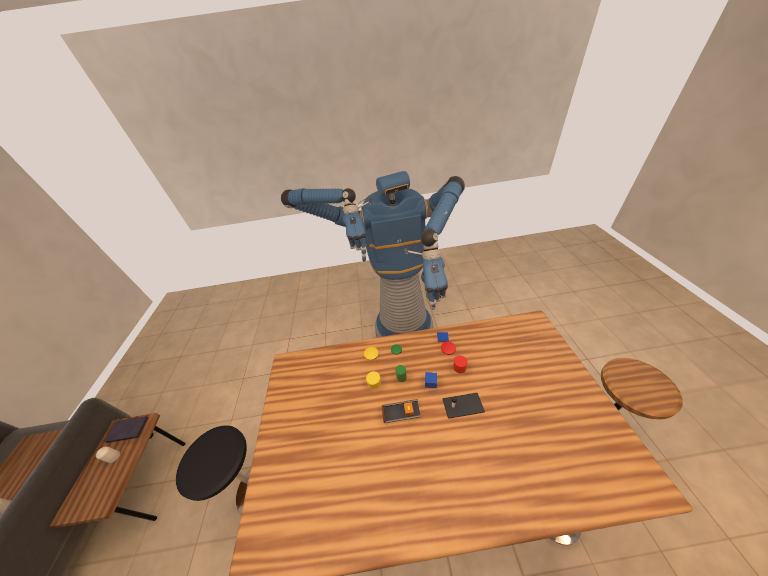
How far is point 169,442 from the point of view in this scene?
2291 mm

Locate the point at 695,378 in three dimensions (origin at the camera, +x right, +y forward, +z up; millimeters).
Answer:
(2542, 2216, -738)

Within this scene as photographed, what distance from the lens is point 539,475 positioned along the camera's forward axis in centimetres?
109.3

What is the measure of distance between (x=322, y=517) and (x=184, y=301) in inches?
142.35

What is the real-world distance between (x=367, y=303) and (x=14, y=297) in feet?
10.160

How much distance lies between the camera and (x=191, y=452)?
5.056ft

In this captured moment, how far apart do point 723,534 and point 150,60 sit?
22.932 ft

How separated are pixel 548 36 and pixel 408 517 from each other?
580.4 centimetres

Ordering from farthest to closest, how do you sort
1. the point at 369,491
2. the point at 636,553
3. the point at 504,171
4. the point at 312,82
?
the point at 504,171 → the point at 312,82 → the point at 636,553 → the point at 369,491

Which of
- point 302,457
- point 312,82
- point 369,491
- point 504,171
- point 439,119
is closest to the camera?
point 369,491

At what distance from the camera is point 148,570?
5.636 ft

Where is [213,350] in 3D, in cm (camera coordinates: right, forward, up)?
(-186.5, 297.1, -68.4)

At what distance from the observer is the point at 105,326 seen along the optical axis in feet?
9.934

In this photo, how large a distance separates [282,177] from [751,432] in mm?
5976

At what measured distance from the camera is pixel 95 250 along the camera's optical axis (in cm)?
305.4

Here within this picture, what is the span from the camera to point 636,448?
1124 mm

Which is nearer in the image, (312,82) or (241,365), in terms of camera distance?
(241,365)

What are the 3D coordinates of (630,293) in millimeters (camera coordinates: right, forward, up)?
(2661, 2932, -59)

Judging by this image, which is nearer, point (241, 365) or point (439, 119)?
point (241, 365)

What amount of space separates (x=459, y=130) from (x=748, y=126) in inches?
125.56

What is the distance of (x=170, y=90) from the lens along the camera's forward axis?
3.798 meters

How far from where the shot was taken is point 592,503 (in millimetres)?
1014

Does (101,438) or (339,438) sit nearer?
(339,438)
